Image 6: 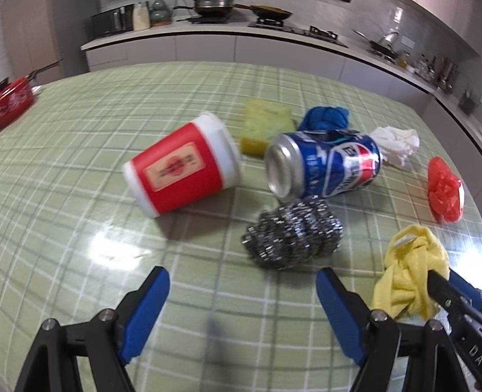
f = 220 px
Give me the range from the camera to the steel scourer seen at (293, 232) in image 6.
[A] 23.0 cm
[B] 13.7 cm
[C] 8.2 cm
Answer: B
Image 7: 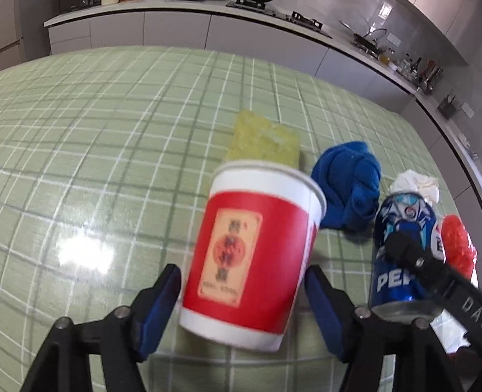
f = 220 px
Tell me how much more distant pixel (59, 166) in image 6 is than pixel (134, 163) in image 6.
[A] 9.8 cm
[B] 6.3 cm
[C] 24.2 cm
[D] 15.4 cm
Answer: B
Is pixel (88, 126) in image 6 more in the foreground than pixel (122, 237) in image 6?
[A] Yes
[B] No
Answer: B
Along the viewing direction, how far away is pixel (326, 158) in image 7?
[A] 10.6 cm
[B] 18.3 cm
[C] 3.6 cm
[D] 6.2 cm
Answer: B
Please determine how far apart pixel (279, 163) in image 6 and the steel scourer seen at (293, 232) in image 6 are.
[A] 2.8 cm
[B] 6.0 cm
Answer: B
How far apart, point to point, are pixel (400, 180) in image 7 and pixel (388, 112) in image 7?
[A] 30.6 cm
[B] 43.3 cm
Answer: A
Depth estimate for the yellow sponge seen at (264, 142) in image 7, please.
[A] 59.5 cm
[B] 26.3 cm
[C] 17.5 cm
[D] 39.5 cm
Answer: C
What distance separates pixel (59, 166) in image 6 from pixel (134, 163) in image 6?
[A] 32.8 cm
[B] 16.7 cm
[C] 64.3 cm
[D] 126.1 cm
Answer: B
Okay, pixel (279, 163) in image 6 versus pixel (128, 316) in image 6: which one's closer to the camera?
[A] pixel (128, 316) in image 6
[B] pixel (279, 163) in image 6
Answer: A
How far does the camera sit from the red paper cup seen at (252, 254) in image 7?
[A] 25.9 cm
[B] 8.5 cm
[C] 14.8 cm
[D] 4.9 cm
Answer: B
